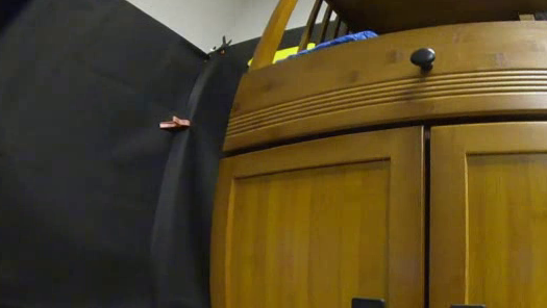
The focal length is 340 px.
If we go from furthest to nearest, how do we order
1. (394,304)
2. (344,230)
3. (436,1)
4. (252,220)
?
(436,1), (252,220), (344,230), (394,304)

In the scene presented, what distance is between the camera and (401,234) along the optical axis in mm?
276

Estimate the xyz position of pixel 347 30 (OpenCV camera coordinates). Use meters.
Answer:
(0.166, -0.405, 0.891)

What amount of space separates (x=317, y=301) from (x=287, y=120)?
24.3 cm

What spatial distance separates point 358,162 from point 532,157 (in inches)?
6.72

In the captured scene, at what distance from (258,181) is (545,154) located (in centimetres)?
31.5

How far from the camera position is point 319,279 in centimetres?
31.6

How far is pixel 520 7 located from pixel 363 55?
565mm

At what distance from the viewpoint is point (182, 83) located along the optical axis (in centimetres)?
124.6

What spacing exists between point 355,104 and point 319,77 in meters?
0.082

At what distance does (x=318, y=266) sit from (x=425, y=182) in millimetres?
146

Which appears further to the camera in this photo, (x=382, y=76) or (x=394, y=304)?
(x=382, y=76)

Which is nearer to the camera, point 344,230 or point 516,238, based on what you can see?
point 516,238

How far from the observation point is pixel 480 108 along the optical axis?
0.889 feet

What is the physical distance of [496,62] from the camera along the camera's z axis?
28.3 centimetres

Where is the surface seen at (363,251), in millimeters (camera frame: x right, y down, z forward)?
(84, 105, 296)

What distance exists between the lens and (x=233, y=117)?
488mm

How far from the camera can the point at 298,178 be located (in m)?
0.376

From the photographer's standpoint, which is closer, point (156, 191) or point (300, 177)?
point (300, 177)

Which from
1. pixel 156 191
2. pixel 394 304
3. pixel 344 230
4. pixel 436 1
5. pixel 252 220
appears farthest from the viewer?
pixel 156 191

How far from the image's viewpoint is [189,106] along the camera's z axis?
49.53 inches

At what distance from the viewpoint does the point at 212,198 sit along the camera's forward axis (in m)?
1.076

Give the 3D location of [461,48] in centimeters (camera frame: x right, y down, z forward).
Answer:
(18.7, -14.7, 31.8)
